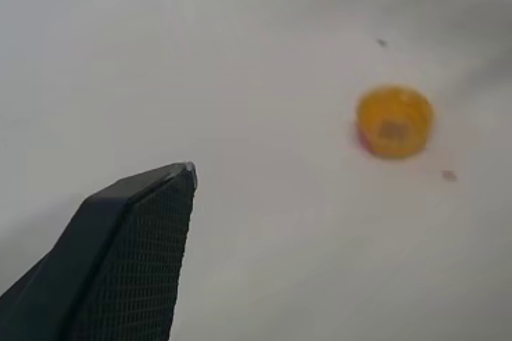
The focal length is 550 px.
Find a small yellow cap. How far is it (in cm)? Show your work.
Location: (396, 121)
Endpoints: (355, 122), (433, 122)
Size in pixels = 433 − 355 = 78 px
Physical size ≈ 2.9 cm
Distance from the camera = focal length × physical size / size in pixels = 550 × 2.9 / 78 = 20.4 cm
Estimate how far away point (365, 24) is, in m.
0.267
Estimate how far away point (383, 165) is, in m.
0.200
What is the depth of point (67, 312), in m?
0.058
